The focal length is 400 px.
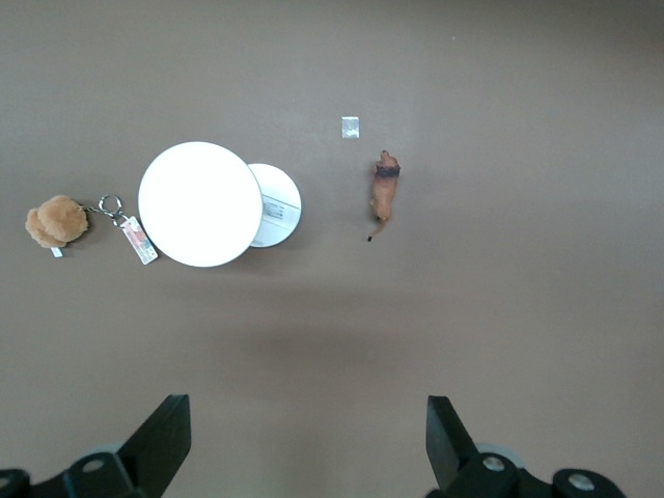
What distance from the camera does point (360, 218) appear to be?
60.7cm

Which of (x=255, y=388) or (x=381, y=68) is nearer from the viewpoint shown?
(x=381, y=68)

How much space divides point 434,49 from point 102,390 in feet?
2.38

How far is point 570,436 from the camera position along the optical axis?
666 mm

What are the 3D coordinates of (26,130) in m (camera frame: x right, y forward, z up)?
(-0.445, 0.575, 0.178)

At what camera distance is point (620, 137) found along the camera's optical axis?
599 millimetres

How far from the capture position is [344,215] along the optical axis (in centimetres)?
60.6

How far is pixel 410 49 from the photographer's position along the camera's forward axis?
22.60 inches

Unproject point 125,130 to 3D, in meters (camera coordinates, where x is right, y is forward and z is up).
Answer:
(-0.305, 0.579, 0.179)

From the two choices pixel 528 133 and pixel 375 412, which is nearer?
pixel 528 133

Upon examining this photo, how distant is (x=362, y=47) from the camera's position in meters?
0.57

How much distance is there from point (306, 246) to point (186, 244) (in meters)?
0.25

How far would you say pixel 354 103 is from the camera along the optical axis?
583 millimetres

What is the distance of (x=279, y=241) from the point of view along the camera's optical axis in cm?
57.5

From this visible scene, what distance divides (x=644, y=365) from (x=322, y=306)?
21.16 inches

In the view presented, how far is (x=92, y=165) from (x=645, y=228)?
33.24 inches

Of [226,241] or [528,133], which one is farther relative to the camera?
[528,133]

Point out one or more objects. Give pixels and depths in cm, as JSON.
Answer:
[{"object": "white disc stand", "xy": [214, 204], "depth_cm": 37.8}, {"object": "lion statue", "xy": [384, 193], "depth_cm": 54.7}]
